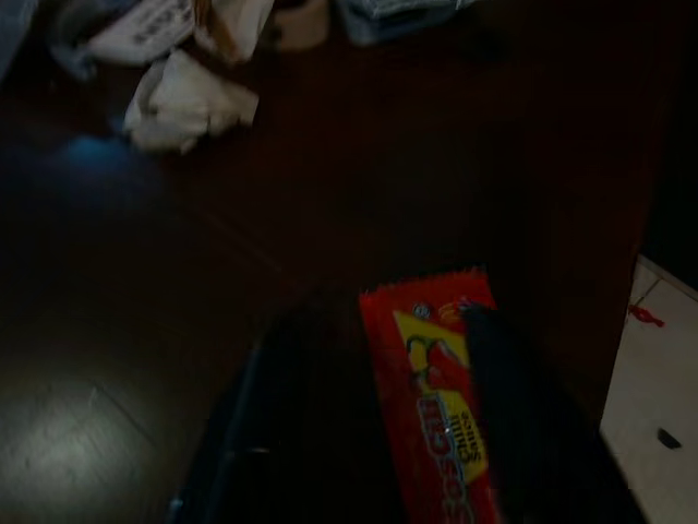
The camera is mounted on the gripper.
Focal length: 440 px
Does the camera see the surface at column 39, row 330 from a shorter distance than the surface at column 165, row 40? Format: JSON
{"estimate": true}
Does the camera see the surface at column 656, row 159 from a shorter distance than the surface at column 219, row 59? Format: JSON
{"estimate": true}
Does the camera see the surface at column 154, row 23 from a shorter distance than the surface at column 356, row 122? Format: JSON
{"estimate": false}
Say how far the surface at column 356, row 122 is from the surface at column 39, row 330. Measure in inches. Format: JSON
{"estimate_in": 4.8}
Distance from camera to the surface at column 356, row 88: does it exceed 10 inches? Format: JSON
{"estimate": false}
What is the Euclidean distance between the surface at column 165, row 40 and the surface at column 219, row 59? Measure in inches. Format: JSON
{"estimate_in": 1.3}
